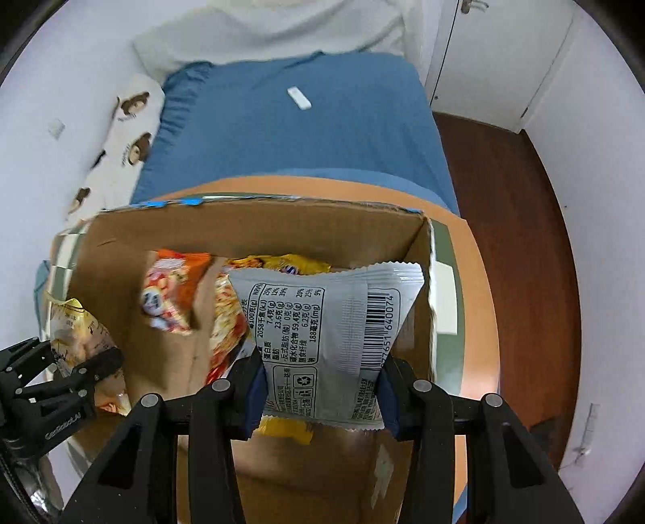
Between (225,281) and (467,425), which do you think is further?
(225,281)

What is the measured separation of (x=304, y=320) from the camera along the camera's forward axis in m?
0.097

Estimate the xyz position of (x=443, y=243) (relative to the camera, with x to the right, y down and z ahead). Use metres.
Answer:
(0.131, -0.033, 0.248)

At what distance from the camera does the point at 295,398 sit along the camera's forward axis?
3.98 inches

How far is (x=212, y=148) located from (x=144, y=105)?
1.802 ft

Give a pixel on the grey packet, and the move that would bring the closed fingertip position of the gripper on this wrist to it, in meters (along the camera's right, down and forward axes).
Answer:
(334, 331), offset (0.003, -0.014, -0.034)

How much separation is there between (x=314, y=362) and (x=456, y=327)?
159 millimetres

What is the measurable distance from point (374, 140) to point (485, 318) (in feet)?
2.229

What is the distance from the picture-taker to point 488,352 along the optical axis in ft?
0.600

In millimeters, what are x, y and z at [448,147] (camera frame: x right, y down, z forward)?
(762, -758, 1229)

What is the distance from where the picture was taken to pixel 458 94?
112.1 centimetres

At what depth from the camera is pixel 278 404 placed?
10.3 cm

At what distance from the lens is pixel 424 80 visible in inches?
42.03

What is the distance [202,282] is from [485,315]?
0.289 metres

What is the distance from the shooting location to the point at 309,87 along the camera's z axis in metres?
0.799

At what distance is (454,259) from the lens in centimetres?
23.7

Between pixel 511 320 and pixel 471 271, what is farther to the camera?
pixel 511 320

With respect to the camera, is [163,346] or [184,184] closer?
[163,346]
